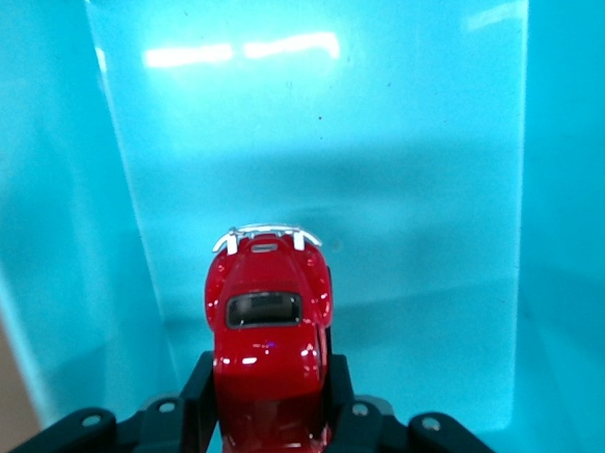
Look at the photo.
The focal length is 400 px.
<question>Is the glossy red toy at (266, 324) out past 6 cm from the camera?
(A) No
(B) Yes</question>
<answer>B</answer>
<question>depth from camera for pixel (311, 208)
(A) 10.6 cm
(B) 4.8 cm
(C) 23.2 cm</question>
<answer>C</answer>
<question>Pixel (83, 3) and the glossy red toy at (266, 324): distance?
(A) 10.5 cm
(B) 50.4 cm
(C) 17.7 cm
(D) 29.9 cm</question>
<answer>C</answer>
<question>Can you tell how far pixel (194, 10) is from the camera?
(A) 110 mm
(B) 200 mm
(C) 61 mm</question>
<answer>B</answer>
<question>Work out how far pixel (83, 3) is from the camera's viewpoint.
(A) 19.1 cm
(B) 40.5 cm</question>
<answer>A</answer>
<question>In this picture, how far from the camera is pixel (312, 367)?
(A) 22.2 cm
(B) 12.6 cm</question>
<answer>B</answer>
